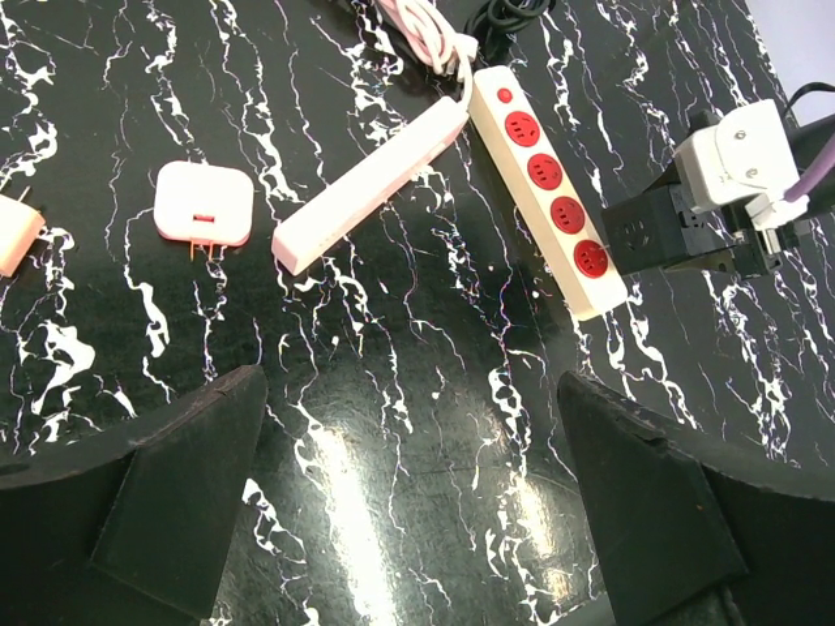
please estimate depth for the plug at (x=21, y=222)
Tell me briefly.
I'd say 31.1 centimeters.
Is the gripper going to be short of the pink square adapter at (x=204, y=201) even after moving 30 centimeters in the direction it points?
no
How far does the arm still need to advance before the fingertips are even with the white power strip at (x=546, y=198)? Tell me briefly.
29.6 centimeters ahead.
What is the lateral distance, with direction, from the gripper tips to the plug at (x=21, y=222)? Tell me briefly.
Just about 24.6 centimeters left.
